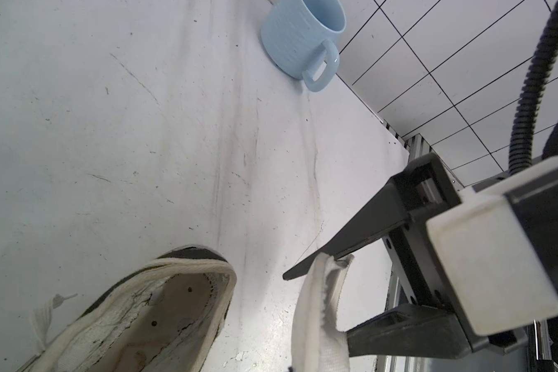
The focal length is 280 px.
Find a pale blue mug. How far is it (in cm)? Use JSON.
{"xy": [304, 22], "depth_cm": 35.0}
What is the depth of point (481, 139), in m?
0.543
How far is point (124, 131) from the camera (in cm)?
26.6
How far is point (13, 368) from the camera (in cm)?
18.7
